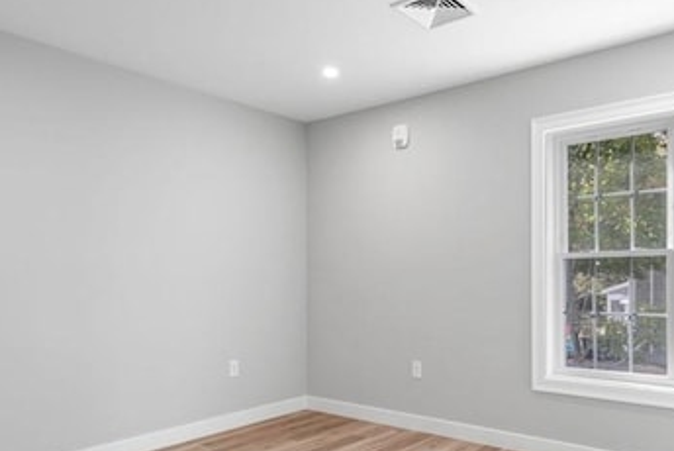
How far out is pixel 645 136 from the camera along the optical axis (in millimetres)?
3190

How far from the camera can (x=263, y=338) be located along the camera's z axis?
465 centimetres

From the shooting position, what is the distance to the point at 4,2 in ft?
10.5

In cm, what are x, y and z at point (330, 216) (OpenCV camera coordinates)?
(-3, -6, 489)

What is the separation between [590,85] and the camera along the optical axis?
10.9 ft

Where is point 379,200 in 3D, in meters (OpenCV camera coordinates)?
(0.37, -0.19, 4.51)

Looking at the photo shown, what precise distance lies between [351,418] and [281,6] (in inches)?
123

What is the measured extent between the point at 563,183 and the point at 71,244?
3.18 meters

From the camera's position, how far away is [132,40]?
3586 millimetres

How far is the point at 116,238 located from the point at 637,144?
342 cm

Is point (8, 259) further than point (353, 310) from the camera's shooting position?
No

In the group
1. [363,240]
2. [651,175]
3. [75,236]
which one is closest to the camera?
[651,175]

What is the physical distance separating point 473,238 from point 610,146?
1.10 meters

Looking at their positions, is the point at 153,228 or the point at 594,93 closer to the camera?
the point at 594,93

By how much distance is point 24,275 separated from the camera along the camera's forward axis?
11.4 feet

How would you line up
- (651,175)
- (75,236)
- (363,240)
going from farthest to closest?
(363,240), (75,236), (651,175)

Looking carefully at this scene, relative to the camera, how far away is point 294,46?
353cm

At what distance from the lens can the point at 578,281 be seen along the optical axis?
3.42m

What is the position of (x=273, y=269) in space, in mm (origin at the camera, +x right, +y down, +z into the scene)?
(-508, 395, 4794)

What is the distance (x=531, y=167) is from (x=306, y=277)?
2318 mm

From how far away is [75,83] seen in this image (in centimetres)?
382

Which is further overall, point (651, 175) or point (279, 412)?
point (279, 412)

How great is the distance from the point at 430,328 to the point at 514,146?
1475 millimetres
